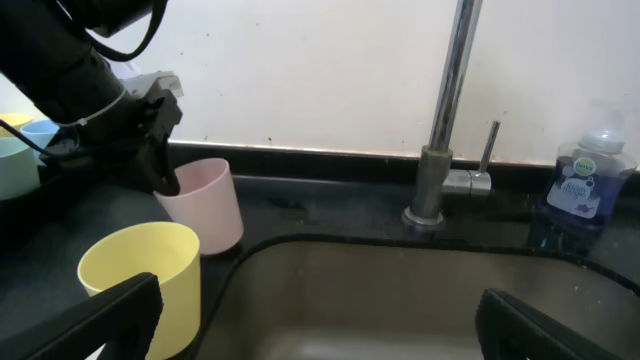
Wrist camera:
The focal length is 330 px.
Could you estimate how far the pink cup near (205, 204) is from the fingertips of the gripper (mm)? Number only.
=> 237
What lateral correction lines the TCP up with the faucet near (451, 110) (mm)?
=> 144 to the right
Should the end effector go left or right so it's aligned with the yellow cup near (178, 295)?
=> left
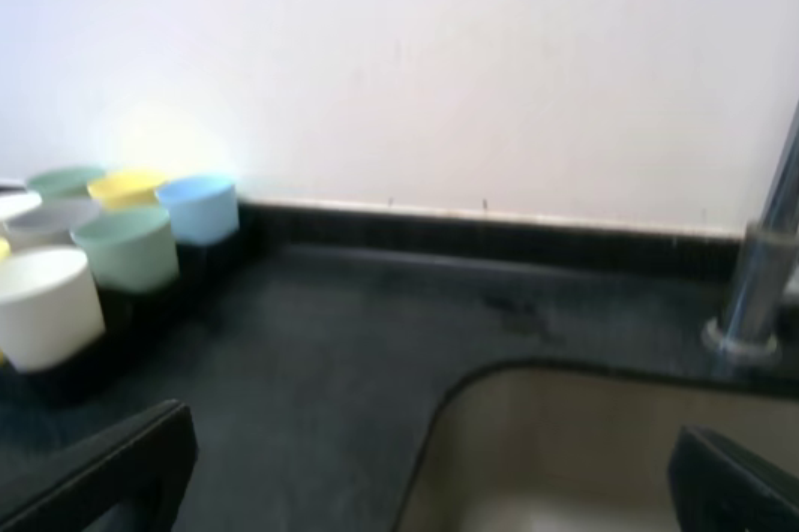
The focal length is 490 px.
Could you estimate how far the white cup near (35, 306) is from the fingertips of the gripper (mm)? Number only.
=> 351
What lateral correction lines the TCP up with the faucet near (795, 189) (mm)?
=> 238 to the right
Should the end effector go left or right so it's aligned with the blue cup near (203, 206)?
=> left
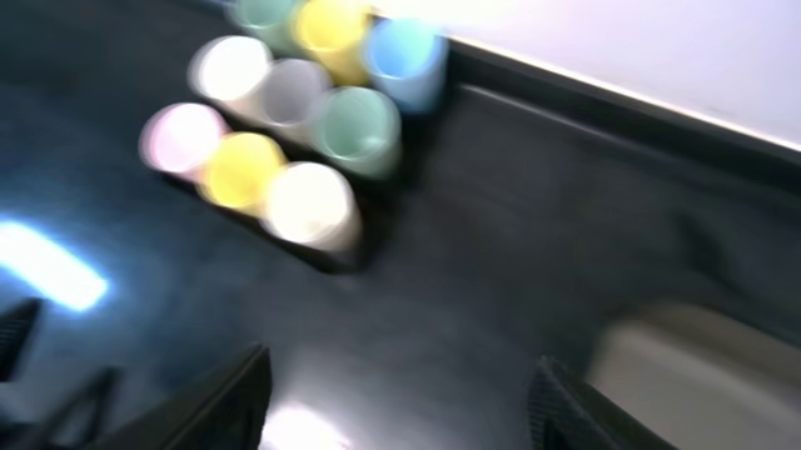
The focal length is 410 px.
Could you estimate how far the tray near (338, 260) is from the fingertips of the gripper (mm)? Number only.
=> 328
